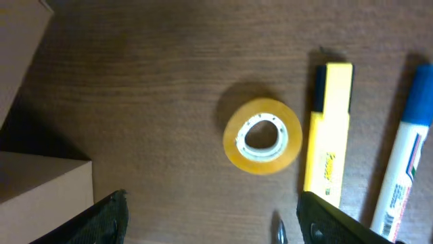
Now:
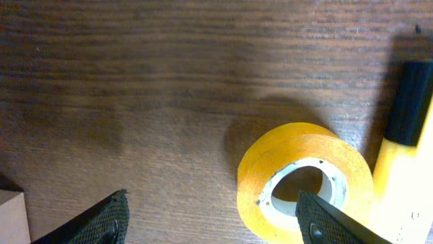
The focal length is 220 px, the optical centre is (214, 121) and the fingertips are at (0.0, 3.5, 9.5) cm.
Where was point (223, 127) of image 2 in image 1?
[216, 109]
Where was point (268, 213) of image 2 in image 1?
[242, 155]
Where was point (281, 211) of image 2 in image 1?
[252, 156]
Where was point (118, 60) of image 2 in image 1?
[153, 74]
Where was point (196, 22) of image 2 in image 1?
[197, 50]
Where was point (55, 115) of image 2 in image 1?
[115, 109]
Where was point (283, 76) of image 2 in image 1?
[250, 78]
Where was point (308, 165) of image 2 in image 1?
[265, 119]
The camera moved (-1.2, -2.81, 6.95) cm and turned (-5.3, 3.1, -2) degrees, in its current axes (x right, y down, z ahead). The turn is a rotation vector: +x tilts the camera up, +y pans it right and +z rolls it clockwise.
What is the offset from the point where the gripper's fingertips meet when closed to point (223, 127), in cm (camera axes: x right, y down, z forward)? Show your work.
Match in image 1: (216, 109)
Lens distortion: small
With the camera's turn undone = (216, 109) rotated by (5.3, -3.1, 2) degrees = (205, 88)
Parallax in y = 88 − 127 = -39 px
Pixels from centre = 88 − 121 = -33 px
Depth = (focal length × move down − pixels from centre × move ahead) / parallax = (220 × (-2.81) − (-33) × 6.95) / (-39) = (-618.2 − (-229.35)) / (-39) = -388.85 / (-39) = 10.0 cm
Right of the camera = (x − centre x) × depth / focal length = (223 − 214) × 10.0 / 220 = 0.4 cm
Down from the camera = (y − centre y) × depth / focal length = (127 − 121) × 10.0 / 220 = 0.3 cm
From the fingertips = (right, down, depth) − fingertips = (0.4, 0.3, 10.0) − (0.0, 3.5, 9.5) = (0.4, -3.2, 0.5) cm
Between the fingers? no
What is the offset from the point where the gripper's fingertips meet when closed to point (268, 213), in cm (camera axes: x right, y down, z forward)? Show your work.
Match in image 1: (242, 155)
Lens distortion: small
With the camera's turn undone = (242, 155) rotated by (5.3, -3.1, 2) degrees = (229, 135)
Parallax in y = 135 − 213 = -78 px
Pixels from centre = 135 − 121 = 14 px
Depth = (focal length × move down − pixels from centre × move ahead) / parallax = (220 × (-2.81) − 14 × 6.95) / (-78) = (-618.2 − 97.3) / (-78) = -715.5 / (-78) = 9.2 cm
Right of the camera = (x − centre x) × depth / focal length = (268 − 214) × 9.2 / 220 = 2.3 cm
Down from the camera = (y − centre y) × depth / focal length = (213 − 121) × 9.2 / 220 = 3.8 cm
From the fingertips = (right, down, depth) − fingertips = (2.3, 3.8, 9.2) − (0.0, 3.5, 9.5) = (2.3, 0.3, -0.3) cm
Between the fingers? maybe
